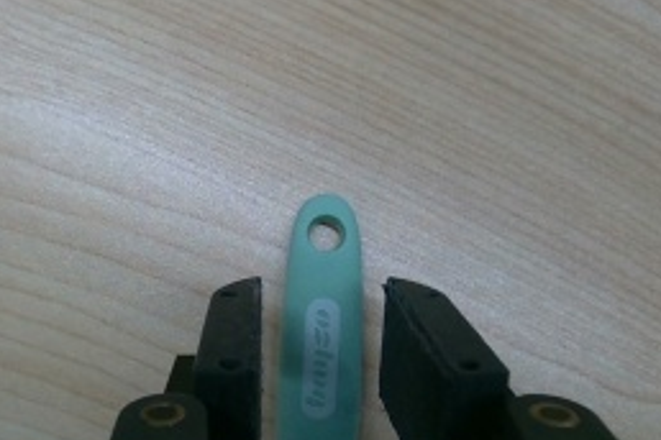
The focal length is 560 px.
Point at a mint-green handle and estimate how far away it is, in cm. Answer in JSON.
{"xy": [324, 295], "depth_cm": 9.8}
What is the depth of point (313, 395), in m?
0.097
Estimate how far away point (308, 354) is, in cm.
9.7
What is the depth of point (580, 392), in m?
0.123
